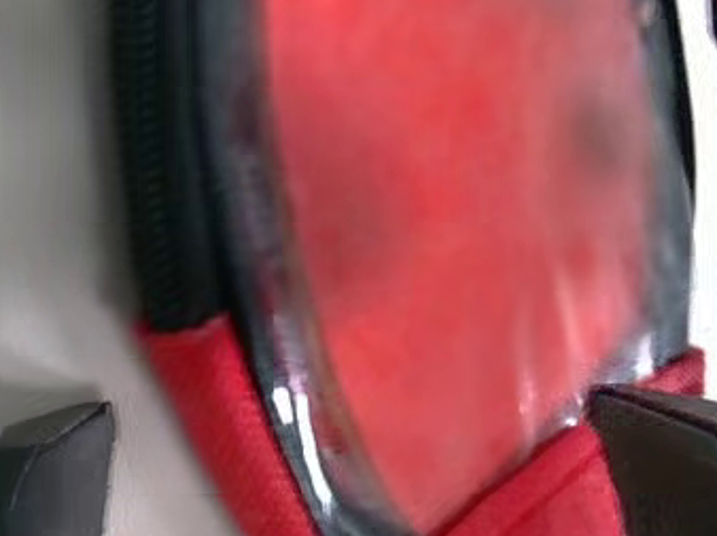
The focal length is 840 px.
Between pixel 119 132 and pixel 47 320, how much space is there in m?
0.03

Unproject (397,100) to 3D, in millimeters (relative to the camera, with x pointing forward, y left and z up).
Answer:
(139, -6, 27)

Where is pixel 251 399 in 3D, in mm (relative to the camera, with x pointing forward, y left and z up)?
(110, 14, -18)

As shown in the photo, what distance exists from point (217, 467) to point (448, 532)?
2.23 inches

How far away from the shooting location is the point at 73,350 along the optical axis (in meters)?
0.10

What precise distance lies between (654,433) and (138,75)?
0.07 metres

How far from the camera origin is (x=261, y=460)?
111 mm

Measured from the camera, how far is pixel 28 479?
0.07 metres

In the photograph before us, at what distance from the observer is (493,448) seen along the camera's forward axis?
16.4 cm

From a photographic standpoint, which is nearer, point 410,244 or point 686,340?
point 410,244

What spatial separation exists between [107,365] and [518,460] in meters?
0.10

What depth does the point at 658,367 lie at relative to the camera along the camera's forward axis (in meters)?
0.23

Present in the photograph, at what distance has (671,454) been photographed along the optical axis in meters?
0.09

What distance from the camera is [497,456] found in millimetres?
165

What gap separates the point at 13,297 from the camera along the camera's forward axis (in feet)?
0.32

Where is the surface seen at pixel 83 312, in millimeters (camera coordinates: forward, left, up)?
(103, 35, -6)

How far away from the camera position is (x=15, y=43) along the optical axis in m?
0.10

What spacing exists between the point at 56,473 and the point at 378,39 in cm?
8.5

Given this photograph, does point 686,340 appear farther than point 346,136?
Yes
